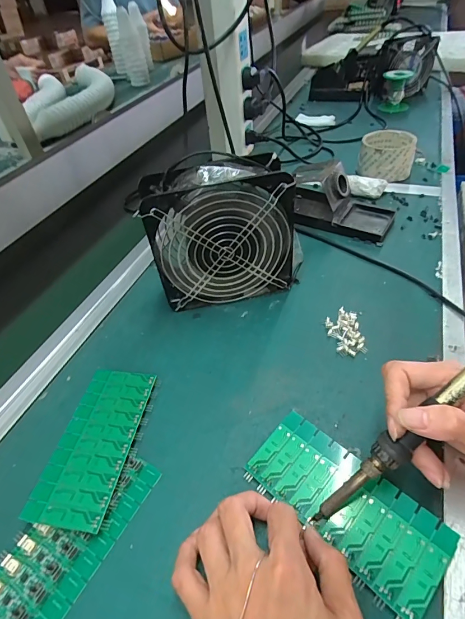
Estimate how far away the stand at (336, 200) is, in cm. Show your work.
Endpoints: (295, 189), (395, 213)
Real size ≈ 14.7 cm
Apparent size = √((395 − 295)² + (213 − 189)²) = 103 px
Focal length ≈ 350 px
Depth = focal length × real size / apparent size = 350 × 14.7 / 103 = 50.0 cm
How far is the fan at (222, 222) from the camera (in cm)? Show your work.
Endpoints: (125, 209), (294, 181)
Real size ≈ 18.8 cm
Apparent size = √((294 − 125)² + (209 − 181)²) = 171 px
Depth = focal length × real size / apparent size = 350 × 18.8 / 171 = 38.5 cm
